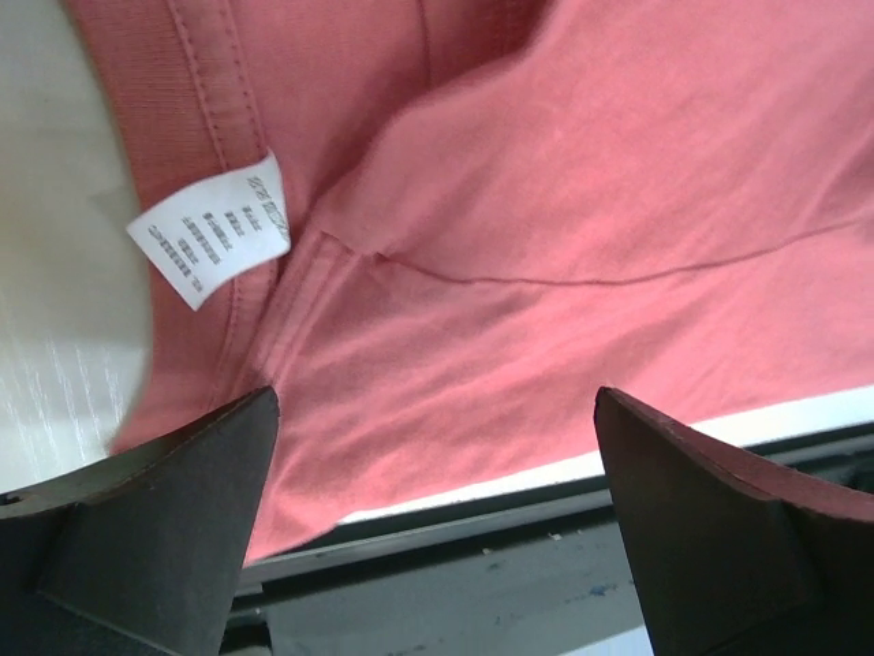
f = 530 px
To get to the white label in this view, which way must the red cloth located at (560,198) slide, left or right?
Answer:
left
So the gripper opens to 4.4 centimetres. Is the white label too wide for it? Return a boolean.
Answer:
false
